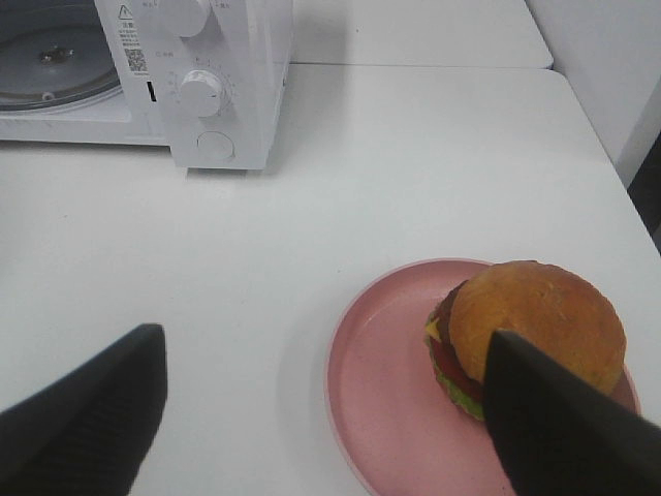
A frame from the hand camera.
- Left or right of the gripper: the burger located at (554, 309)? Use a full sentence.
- From the hand's current position, the burger located at (554, 309) is to the right.
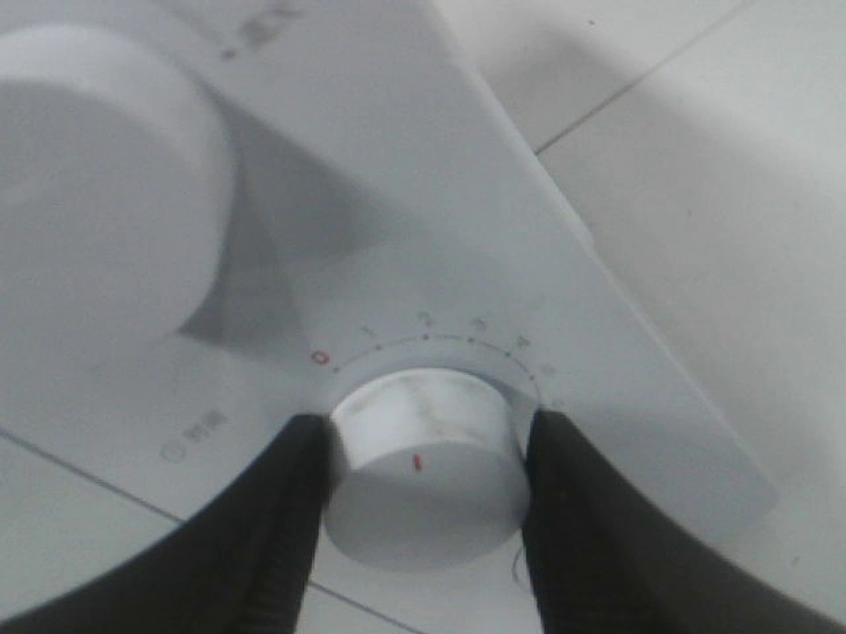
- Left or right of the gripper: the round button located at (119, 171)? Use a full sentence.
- From the hand's current position, the round button located at (119, 171) is to the left.
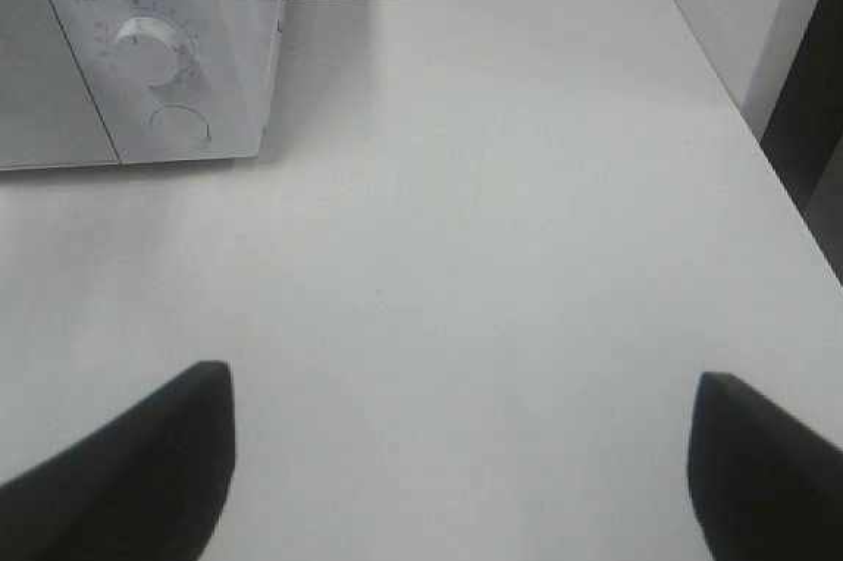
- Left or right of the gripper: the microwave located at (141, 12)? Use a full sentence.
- From the hand's current position, the microwave located at (141, 12) is to the left.
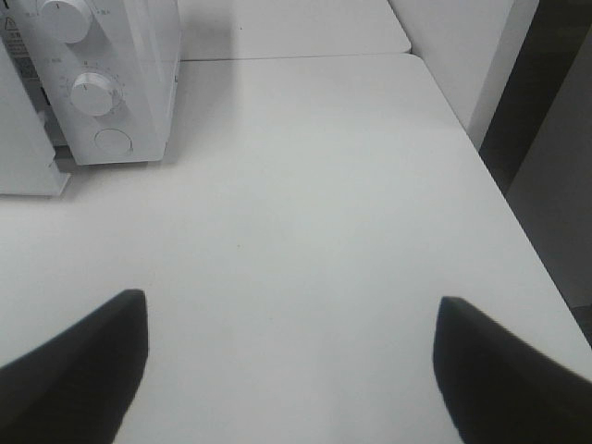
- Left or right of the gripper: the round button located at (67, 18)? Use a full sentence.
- From the hand's current position, the round button located at (67, 18) is to the left.
